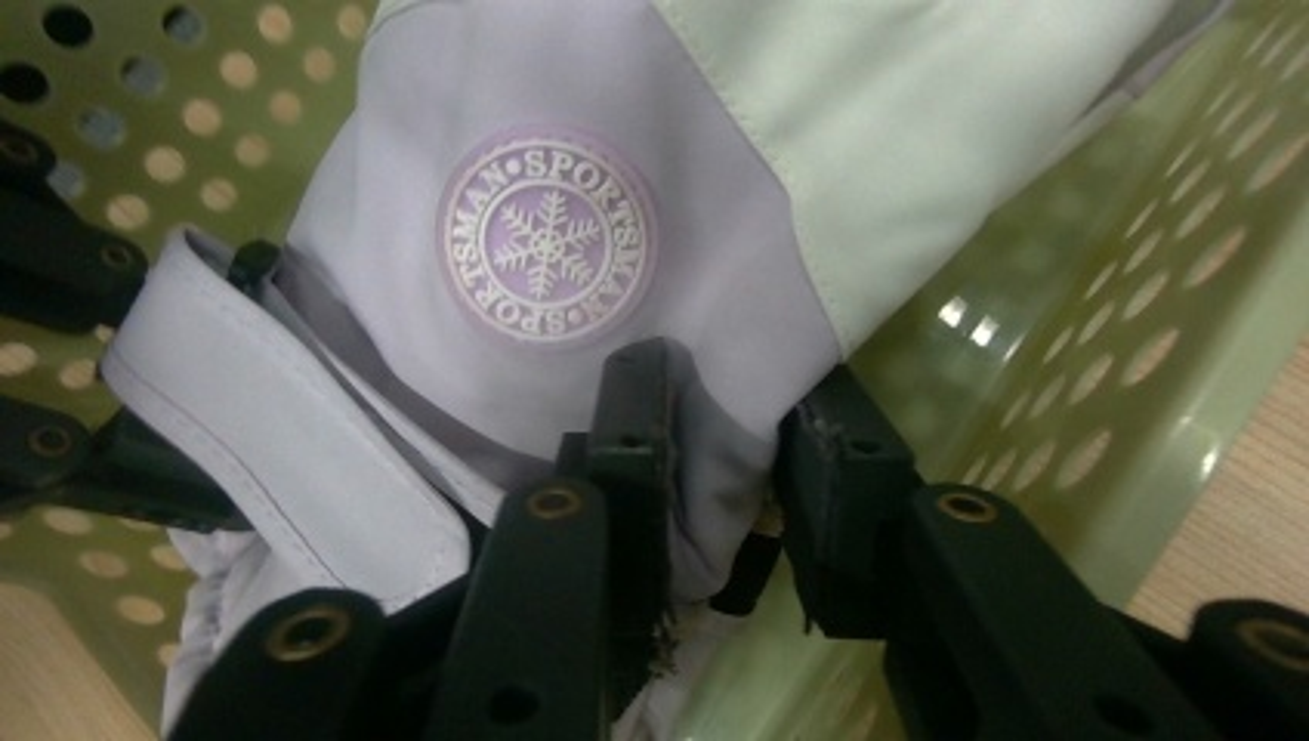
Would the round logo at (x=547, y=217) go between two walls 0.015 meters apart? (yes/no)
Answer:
No.
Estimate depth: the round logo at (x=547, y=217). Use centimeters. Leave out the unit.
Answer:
8.9
